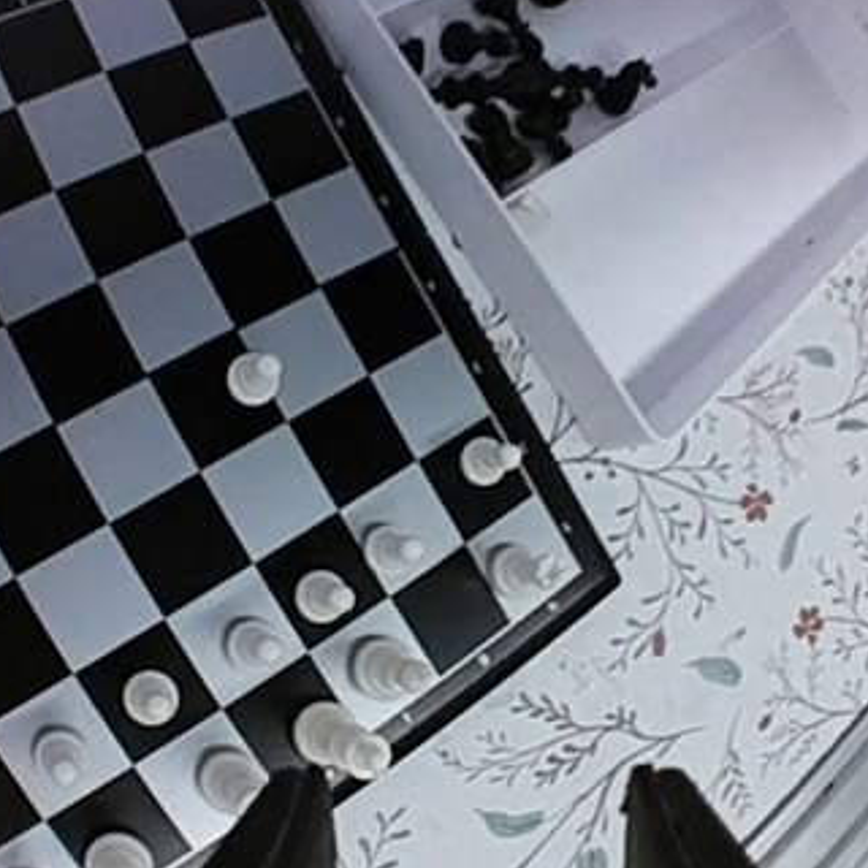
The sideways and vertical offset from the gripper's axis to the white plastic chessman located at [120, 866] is 0.10 m to the left and 0.14 m down.
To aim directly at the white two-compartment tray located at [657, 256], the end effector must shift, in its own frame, down.
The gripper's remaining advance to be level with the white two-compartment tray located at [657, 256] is 0.30 m.
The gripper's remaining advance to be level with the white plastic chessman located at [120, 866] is 0.07 m.
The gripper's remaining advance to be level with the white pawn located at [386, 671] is 0.13 m.
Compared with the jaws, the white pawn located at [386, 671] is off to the left.
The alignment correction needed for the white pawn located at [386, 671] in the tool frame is 0.03 m to the left and 0.11 m down.
